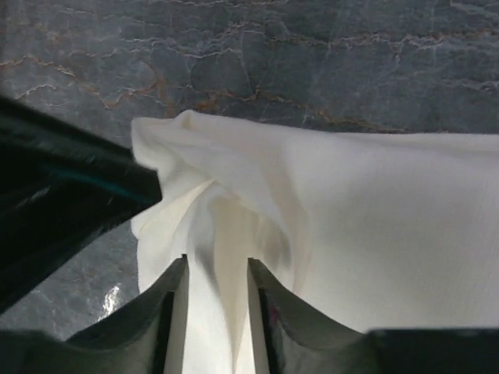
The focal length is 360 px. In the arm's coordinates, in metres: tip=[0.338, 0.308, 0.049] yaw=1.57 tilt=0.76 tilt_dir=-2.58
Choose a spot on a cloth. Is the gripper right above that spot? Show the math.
Cloth: at (386, 228)
Going straight down, the gripper lands at: (237, 253)
Error right in the image ~ 0.062 m
Error up in the image ~ 0.018 m
Image right, in the arm's axes = (cos(yaw), sin(yaw)) = (cos(1.57), sin(1.57)) = (0.001, 1.000)
Image up, in the arm's axes = (-sin(yaw), cos(yaw)) = (-1.000, 0.001)
Move = error right * image right + error up * image up = 0.062 * (0.001, 1.000) + 0.018 * (-1.000, 0.001) = (-0.018, 0.062) m
New position = tip + move = (0.338, 0.308) + (-0.018, 0.062) = (0.320, 0.370) m
Distance to move = sqrt((-0.018)**2 + 0.062**2) = 0.065 m
Lined up (within 0.02 m)? 0.065 >= 0.02, so no
